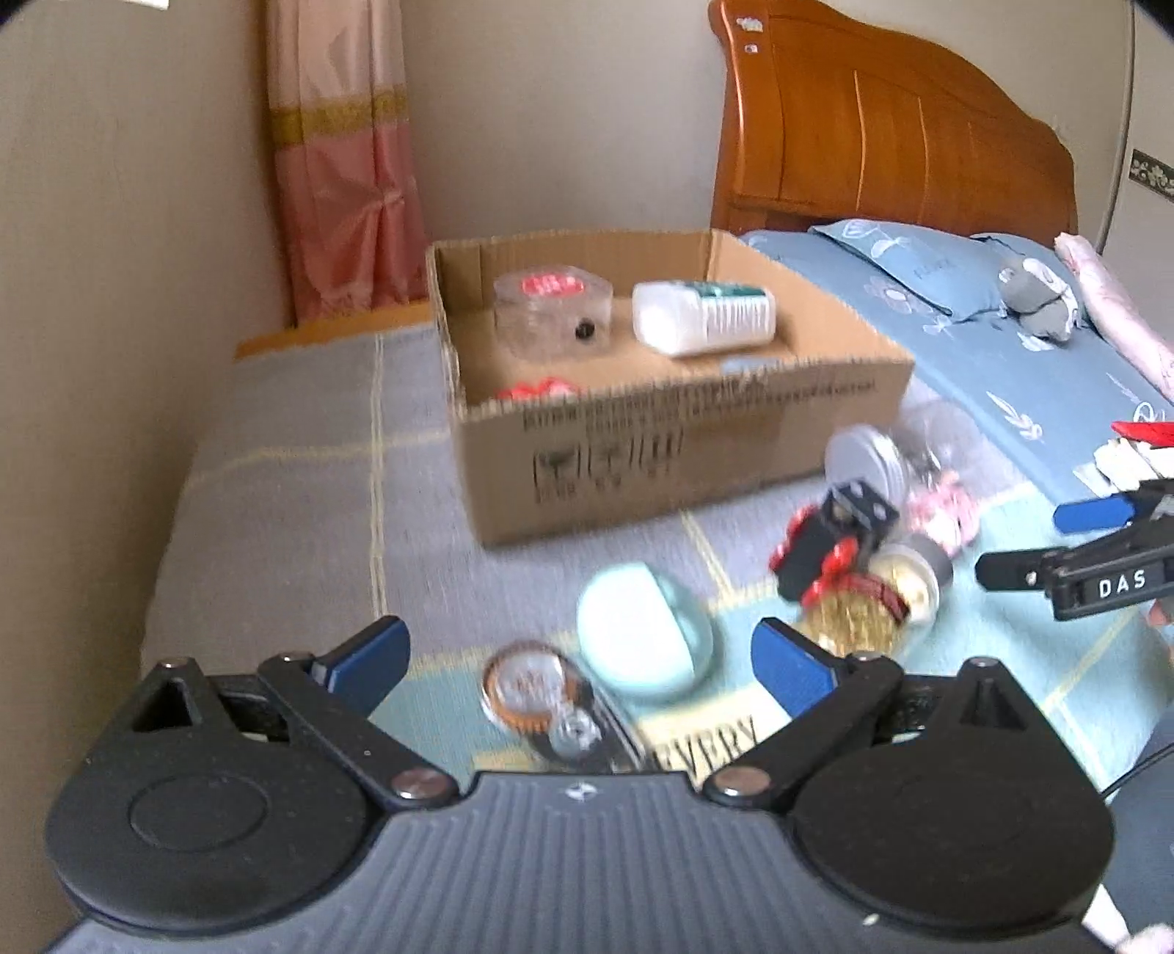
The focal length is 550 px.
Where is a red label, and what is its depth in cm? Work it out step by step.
Pixel: (552, 284)
Endpoints: (520, 284), (584, 284)
Size in the image = 584 - 520 = 64 px
Physical size ~ 4.3 cm
Distance = focal length * physical size / size in the image = 550 * 4.3 / 64 = 37.0 cm
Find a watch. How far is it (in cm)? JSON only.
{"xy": [535, 690], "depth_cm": 19.0}
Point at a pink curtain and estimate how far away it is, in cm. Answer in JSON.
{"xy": [344, 161], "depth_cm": 65.5}
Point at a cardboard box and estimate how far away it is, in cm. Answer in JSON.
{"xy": [660, 456], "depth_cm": 24.4}
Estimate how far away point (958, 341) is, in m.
0.750
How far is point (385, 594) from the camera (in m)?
0.230
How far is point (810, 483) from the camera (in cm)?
29.6
